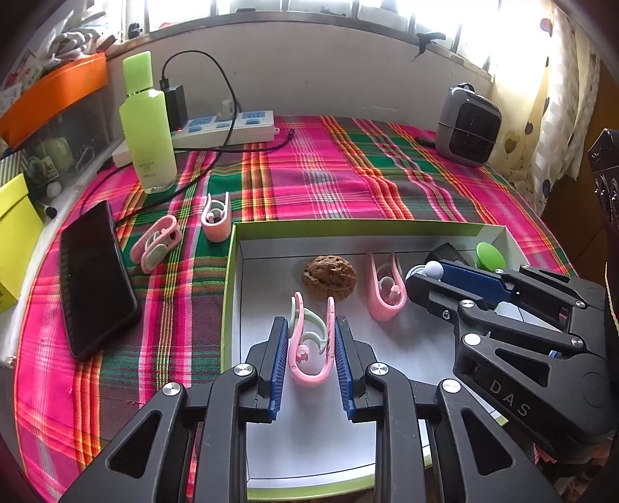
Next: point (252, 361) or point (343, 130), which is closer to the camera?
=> Point (252, 361).
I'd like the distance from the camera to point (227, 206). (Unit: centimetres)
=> 17.6cm.
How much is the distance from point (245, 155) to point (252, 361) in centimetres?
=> 25.0cm.
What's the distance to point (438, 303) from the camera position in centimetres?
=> 11.1cm.
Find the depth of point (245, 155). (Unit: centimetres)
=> 26.0cm.
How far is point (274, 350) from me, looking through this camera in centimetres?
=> 8.9cm.
